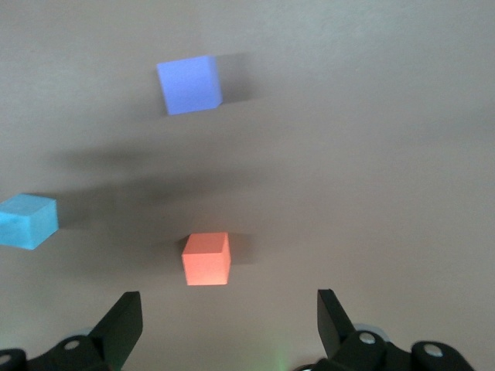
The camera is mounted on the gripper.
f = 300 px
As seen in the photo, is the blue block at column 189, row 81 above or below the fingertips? Above.
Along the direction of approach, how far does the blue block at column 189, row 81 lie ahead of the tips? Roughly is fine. 20 centimeters.
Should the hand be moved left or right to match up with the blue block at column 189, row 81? Left.
